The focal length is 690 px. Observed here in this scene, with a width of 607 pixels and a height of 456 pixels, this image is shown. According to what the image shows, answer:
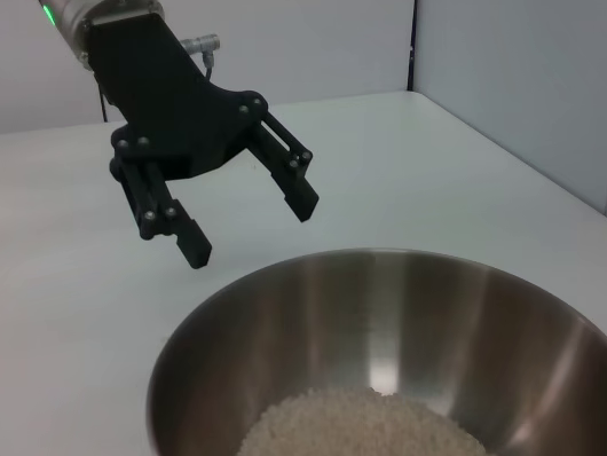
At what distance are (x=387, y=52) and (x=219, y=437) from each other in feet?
2.17

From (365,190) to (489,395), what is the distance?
1.068 feet

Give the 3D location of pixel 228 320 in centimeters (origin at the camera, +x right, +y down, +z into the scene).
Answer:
(-4.2, 5.2, 38.9)

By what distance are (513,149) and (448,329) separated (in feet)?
1.31

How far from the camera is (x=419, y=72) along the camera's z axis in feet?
3.03

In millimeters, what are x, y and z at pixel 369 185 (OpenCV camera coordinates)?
(66, -43, 693)

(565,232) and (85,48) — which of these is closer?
(85,48)

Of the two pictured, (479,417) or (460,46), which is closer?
(479,417)

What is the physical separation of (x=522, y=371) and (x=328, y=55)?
0.60 m

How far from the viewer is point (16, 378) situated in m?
0.45

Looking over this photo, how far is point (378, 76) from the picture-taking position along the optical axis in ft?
3.03

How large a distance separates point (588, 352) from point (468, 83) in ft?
1.70

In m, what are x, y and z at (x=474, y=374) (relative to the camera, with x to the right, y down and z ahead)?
(0.098, 0.084, 0.396)

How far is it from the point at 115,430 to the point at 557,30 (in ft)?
1.69

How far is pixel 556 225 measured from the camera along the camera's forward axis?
620 millimetres

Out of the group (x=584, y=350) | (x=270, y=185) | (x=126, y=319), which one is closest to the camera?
(x=584, y=350)

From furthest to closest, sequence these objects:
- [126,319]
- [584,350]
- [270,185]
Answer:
[270,185], [126,319], [584,350]

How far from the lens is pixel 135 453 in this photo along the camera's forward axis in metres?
0.39

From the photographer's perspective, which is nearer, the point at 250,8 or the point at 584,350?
the point at 584,350

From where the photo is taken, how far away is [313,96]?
90.9 cm

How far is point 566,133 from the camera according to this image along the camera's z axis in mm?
662

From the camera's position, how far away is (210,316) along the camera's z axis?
380 millimetres

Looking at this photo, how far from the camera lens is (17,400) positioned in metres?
0.43
